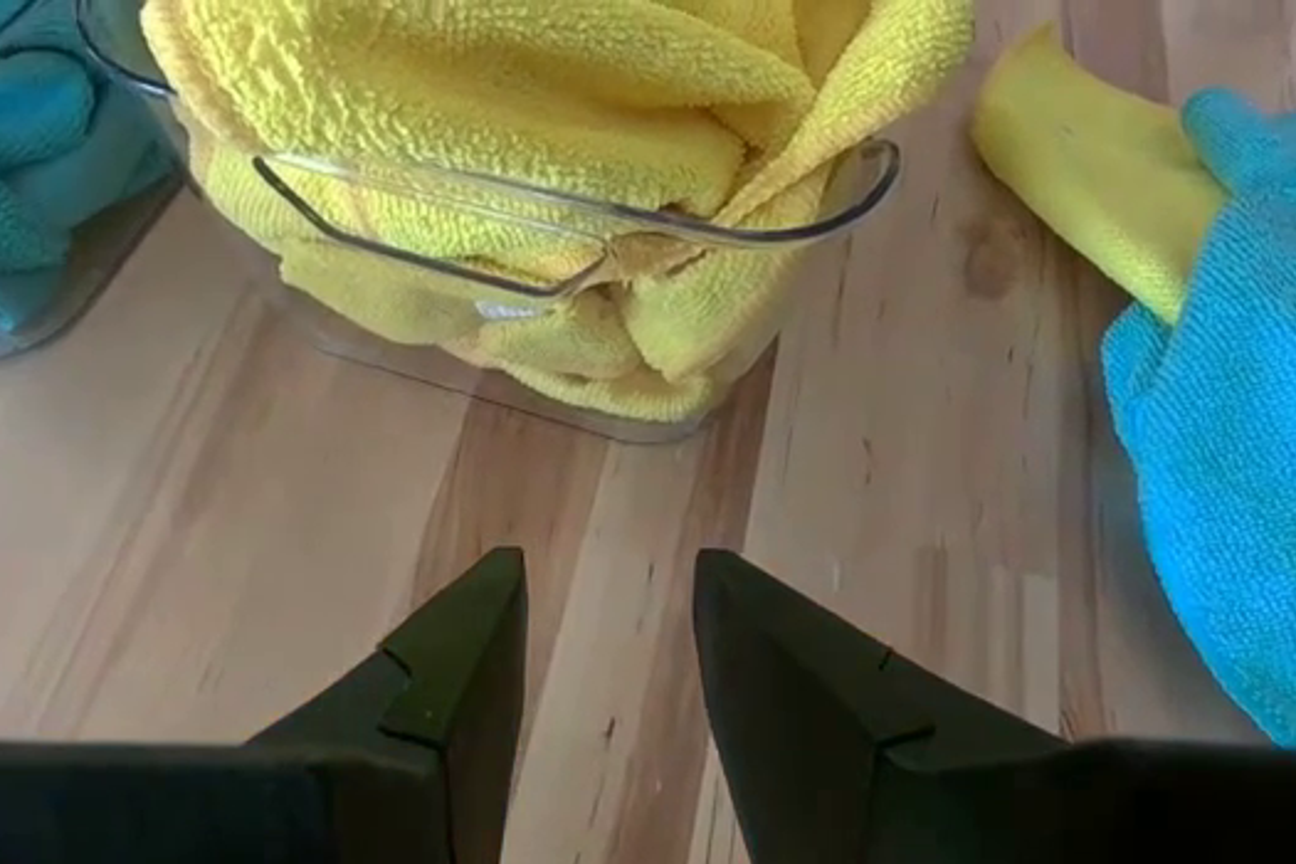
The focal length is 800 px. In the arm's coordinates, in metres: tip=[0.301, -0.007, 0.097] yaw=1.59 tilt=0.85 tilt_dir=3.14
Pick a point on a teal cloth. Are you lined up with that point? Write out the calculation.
Teal cloth: at (1218, 381)
Going straight down, the gripper lands at: (583, 725)
Error right in the picture ~ 0.160 m
Error up in the picture ~ 0.075 m
Picture right, in the arm's axes = (cos(yaw), sin(yaw)) = (cos(1.59), sin(1.59)) = (-0.019, 1.000)
Picture up, in the arm's axes = (-sin(yaw), cos(yaw)) = (-1.000, -0.019)
Move = error right * picture right + error up * picture up = 0.160 * (-0.019, 1.000) + 0.075 * (-1.000, -0.019) = (-0.078, 0.159) m
New position = tip + move = (0.301, -0.007) + (-0.078, 0.159) = (0.223, 0.152) m
Distance to move = sqrt((-0.078)**2 + 0.159**2) = 0.177 m
Lined up (within 0.02 m)? 0.177 >= 0.02, so no
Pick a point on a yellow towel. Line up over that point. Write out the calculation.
Yellow towel: at (1087, 149)
Going straight down, the gripper lands at: (583, 725)
Error right in the picture ~ 0.177 m
Error up in the picture ~ 0.184 m
Picture right, in the arm's axes = (cos(yaw), sin(yaw)) = (cos(1.59), sin(1.59)) = (-0.019, 1.000)
Picture up, in the arm's axes = (-sin(yaw), cos(yaw)) = (-1.000, -0.019)
Move = error right * picture right + error up * picture up = 0.177 * (-0.019, 1.000) + 0.184 * (-1.000, -0.019) = (-0.187, 0.174) m
New position = tip + move = (0.301, -0.007) + (-0.187, 0.174) = (0.114, 0.167) m
Distance to move = sqrt((-0.187)**2 + 0.174**2) = 0.255 m
Lined up to begin with (within 0.02 m)? 0.255 >= 0.02, so no
